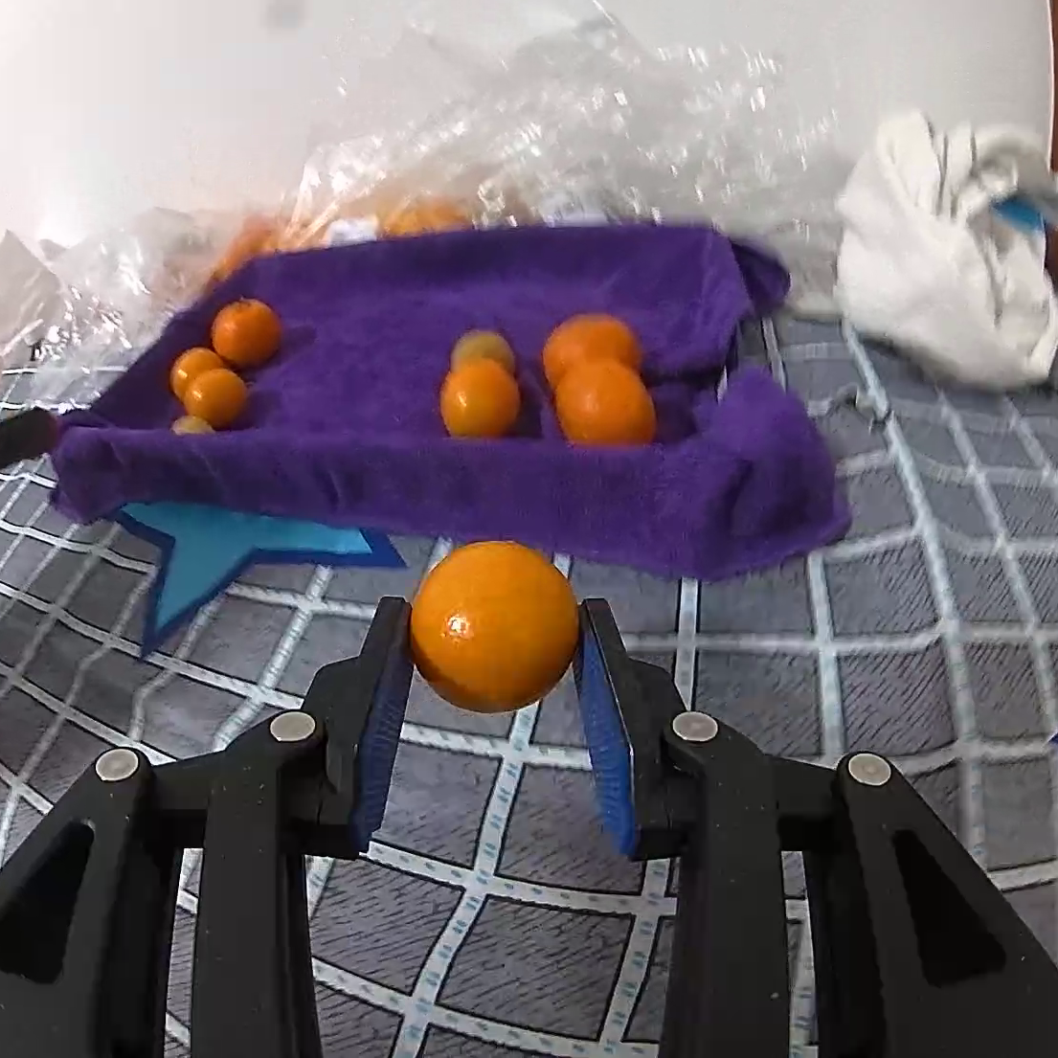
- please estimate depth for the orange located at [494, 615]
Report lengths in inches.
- roughly 4.0 in
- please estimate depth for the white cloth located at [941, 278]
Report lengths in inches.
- roughly 7.7 in
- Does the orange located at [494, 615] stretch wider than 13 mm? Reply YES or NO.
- YES
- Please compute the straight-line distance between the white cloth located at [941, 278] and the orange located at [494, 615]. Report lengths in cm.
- roughly 24.4 cm
